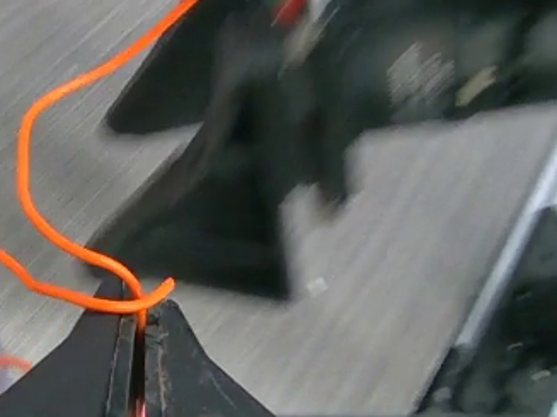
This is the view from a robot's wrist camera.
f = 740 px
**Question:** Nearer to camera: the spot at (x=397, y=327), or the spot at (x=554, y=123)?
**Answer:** the spot at (x=397, y=327)

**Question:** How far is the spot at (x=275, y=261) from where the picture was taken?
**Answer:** 25.0 cm

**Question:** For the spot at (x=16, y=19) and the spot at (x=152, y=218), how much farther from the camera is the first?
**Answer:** 16.1 cm

